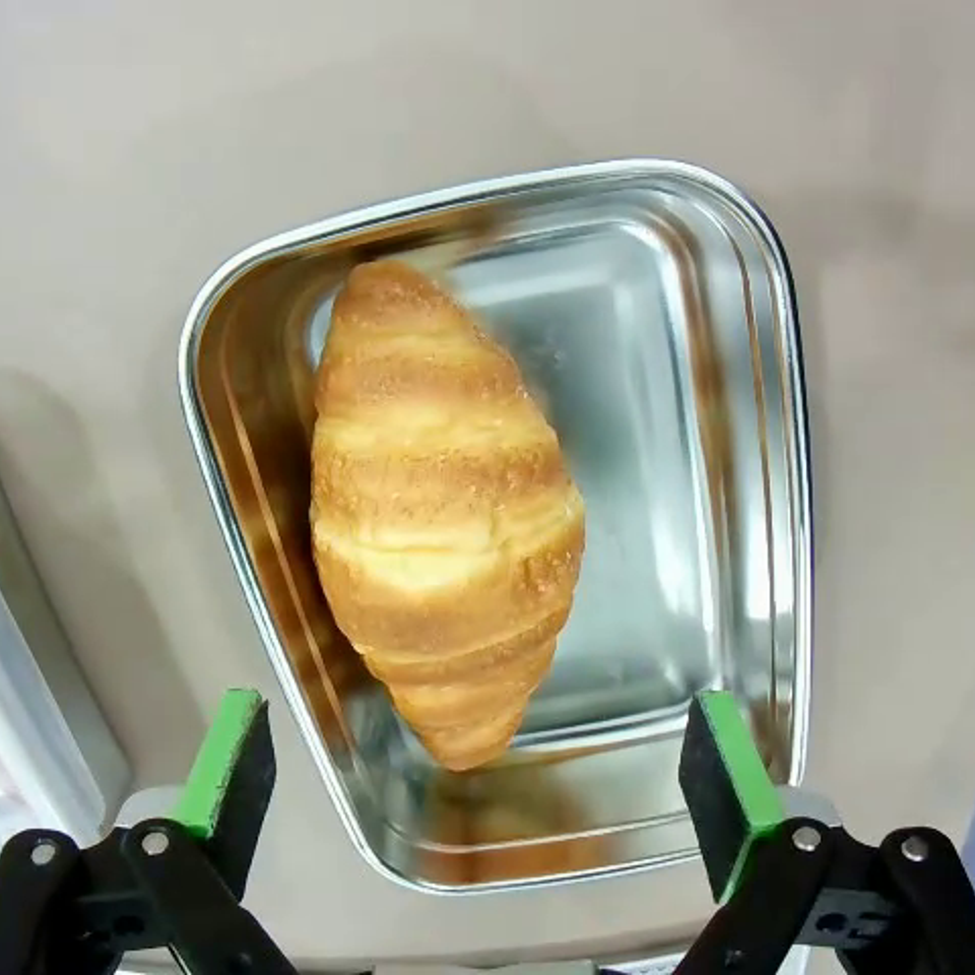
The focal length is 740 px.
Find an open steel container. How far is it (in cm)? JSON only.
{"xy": [720, 407], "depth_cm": 18.7}
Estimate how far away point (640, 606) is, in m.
0.224
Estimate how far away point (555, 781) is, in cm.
22.6
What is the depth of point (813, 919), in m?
0.082
